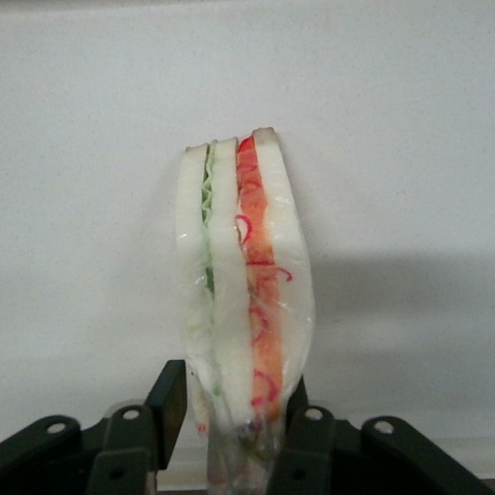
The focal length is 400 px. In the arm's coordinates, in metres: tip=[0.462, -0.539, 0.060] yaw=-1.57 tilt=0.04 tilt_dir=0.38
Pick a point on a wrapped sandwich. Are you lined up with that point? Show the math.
Wrapped sandwich: pixel (241, 268)
Where the gripper would land: (235, 381)
Offset right in the picture ≈ 0.005 m
Offset up in the picture ≈ 0.049 m
Picture right, in the arm's axes = (cos(yaw), sin(yaw)) = (cos(-1.57), sin(-1.57)) = (0.001, -1.000)
Picture up, in the arm's axes = (-sin(yaw), cos(yaw)) = (1.000, 0.001)
Move = offset right · picture right + offset up · picture up = 0.005 · (0.001, -1.000) + 0.049 · (1.000, 0.001) = (0.049, -0.005) m
New position = tip + move = (0.462, -0.539) + (0.049, -0.005) = (0.511, -0.544) m
Length of the move = √(0.049² + (-0.005)²) = 0.049 m
Lined up (within 0.02 m)? 0.049 ≥ 0.02, so no
